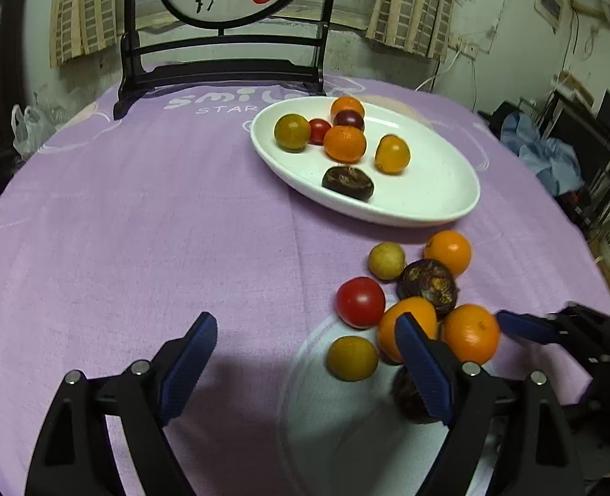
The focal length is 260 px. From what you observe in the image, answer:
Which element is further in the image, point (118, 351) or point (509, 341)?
point (509, 341)

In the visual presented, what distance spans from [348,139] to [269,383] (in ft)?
0.733

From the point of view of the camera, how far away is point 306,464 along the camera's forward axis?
3.94 inches

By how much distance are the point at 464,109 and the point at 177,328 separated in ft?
2.416

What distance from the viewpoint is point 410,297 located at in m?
0.144

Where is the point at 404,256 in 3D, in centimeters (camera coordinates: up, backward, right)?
(-0.6, -17.1, 6.8)

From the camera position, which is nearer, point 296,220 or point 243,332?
point 243,332

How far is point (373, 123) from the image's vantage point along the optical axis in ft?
1.090

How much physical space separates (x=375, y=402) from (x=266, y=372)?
64mm

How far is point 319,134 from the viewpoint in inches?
10.44

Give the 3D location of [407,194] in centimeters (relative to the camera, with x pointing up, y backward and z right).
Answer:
(5.3, -24.4, 10.2)

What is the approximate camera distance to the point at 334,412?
0.397 ft

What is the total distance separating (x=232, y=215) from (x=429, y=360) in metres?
0.168

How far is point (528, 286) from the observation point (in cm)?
19.3

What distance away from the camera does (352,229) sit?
0.207 metres

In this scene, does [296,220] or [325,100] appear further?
[325,100]

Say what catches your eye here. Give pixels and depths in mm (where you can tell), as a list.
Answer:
- white oval plate (433, 195): 250 mm
- purple cloth (133, 228): 174 mm
- red tomato (360, 301): 143 mm
- plastic bag (27, 127)
- dark wooden stand (219, 74): 363 mm

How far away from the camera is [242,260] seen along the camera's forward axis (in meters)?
0.174
